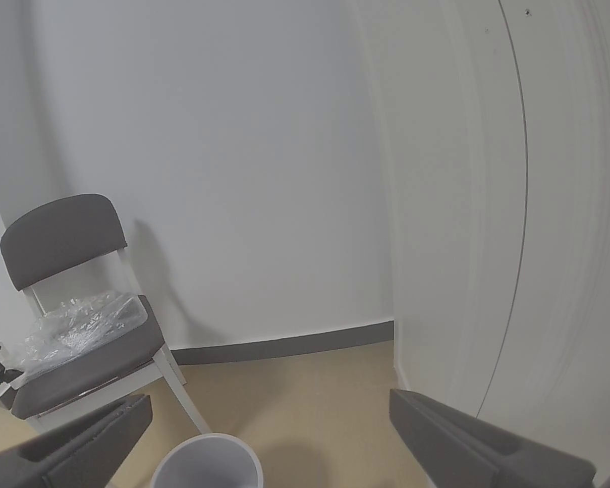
1. Need the closer of the spot at [500, 314] and the spot at [170, 251] to the camera.
The spot at [500, 314]
2. Need the closer of the spot at [158, 315] and the spot at [506, 225] to the camera.
The spot at [506, 225]
3. Need the closer of the spot at [156, 446] and the spot at [480, 292] to the camera.
The spot at [480, 292]
4. Depth estimate for the spot at [357, 229], please.
Roughly 0.805 m
5. how far between the spot at [158, 315] and the spot at [506, 225]
Roughly 1.066 m
